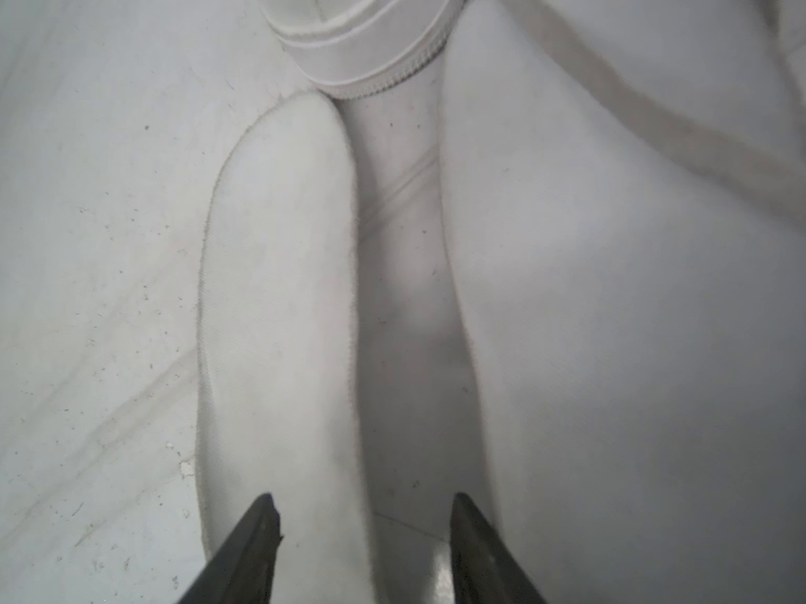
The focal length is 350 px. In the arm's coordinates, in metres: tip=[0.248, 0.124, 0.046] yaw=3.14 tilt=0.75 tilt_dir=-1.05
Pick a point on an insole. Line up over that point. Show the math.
Insole: at (646, 303)
Where the gripper would land: (405, 481)
Gap right in the image ≈ 0.072 m
Gap up in the image ≈ 0.053 m
Image right, in the arm's axes = (cos(yaw), sin(yaw)) = (cos(3.14), sin(3.14)) = (-1.000, 0.002)
Image up, in the arm's axes = (-sin(yaw), cos(yaw)) = (-0.002, -1.000)
Move = gap right × image right + gap up × image up = 0.072 × (-1.000, 0.002) + 0.053 × (-0.002, -1.000) = (-0.072, -0.053) m
New position = tip + move = (0.248, 0.124) + (-0.072, -0.053) = (0.176, 0.071) m
Distance to move = √((-0.072)² + (-0.053)²) = 0.089 m
Lined up before the move (within 0.02 m)? 0.089 ≥ 0.02, so no
